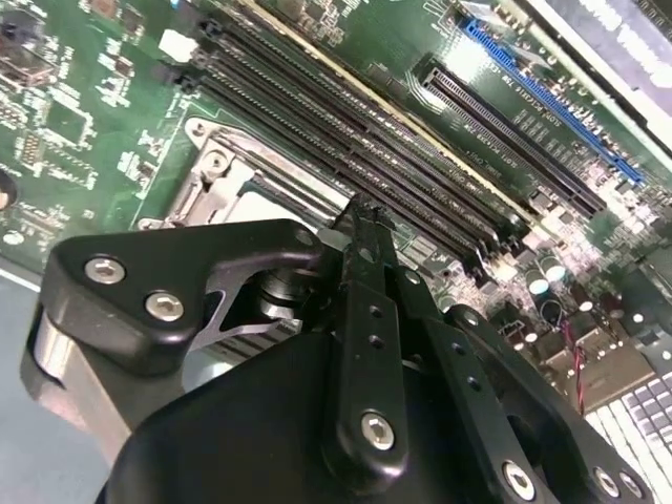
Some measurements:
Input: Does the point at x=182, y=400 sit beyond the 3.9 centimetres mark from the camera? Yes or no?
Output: yes
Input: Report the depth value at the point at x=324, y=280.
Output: 11.3 centimetres
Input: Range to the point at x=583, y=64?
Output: 8.1 centimetres
